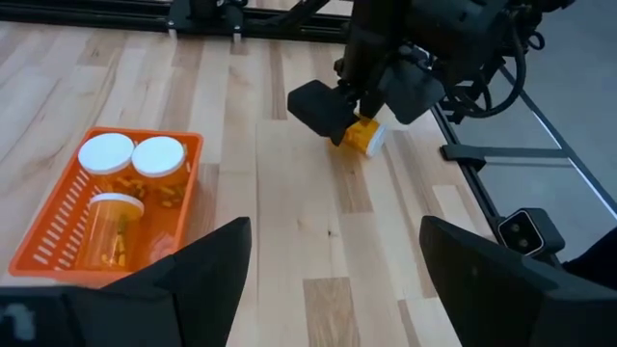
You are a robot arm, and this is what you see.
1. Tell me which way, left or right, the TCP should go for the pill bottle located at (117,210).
Left
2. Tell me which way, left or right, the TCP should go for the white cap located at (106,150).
Left
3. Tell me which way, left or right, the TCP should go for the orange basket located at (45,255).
Left
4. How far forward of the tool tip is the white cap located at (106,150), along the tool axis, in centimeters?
17.5 centimeters
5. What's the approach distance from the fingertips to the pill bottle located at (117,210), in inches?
6.1 inches
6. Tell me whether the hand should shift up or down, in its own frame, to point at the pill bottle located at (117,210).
Down
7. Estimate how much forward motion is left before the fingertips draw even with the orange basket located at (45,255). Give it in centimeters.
11.2 centimeters
